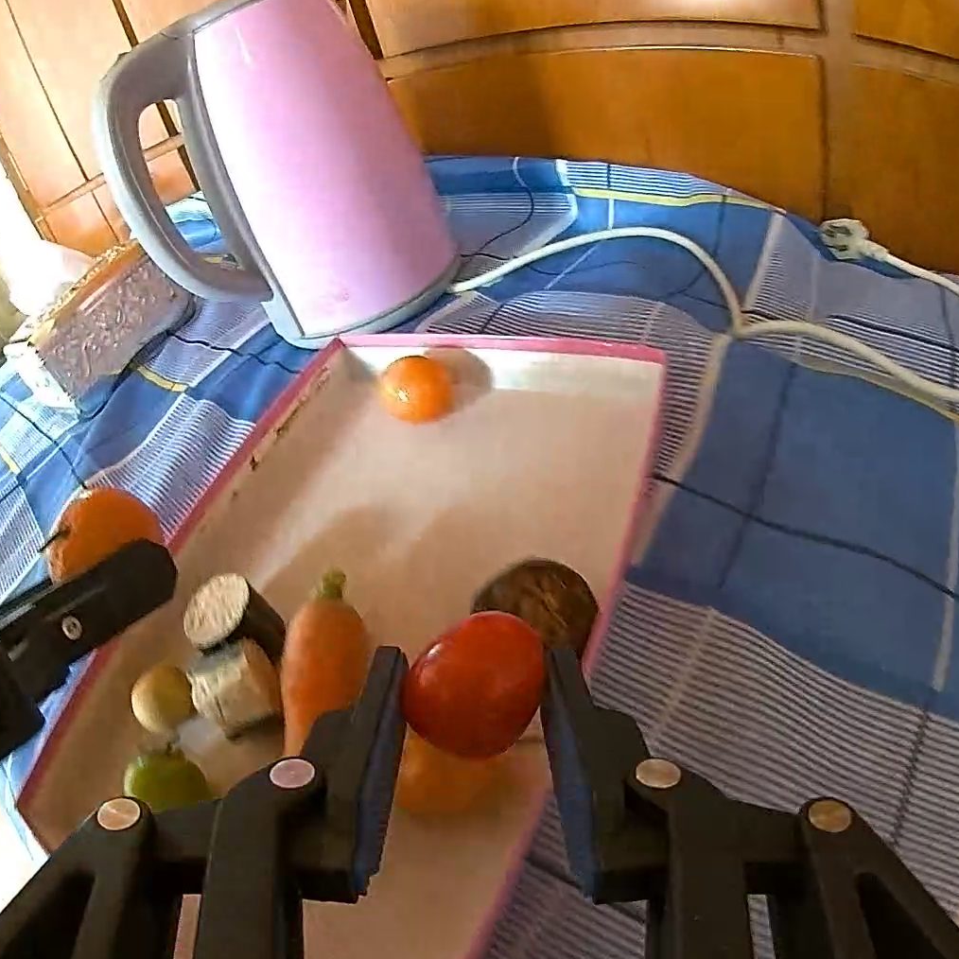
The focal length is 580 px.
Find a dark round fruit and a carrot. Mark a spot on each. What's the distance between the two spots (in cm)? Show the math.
Dark round fruit: at (538, 600), depth: about 18.4 cm
Carrot: at (322, 656), depth: about 18.5 cm
Gap in the image plane: about 7.3 cm
Depth gap = 18.5 - 18.4 = 0.1 cm
Total distance = sqrt(gap in the image plane^2 + depth gap^2) = sqrt(7.3^2 + 0.1^2) = 7.3 cm
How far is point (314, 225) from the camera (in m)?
0.30
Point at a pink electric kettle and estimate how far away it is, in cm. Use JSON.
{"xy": [297, 160], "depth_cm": 27.6}
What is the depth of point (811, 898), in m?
0.05
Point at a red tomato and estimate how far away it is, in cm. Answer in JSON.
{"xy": [477, 680], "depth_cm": 10.2}
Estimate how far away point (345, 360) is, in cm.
32.0
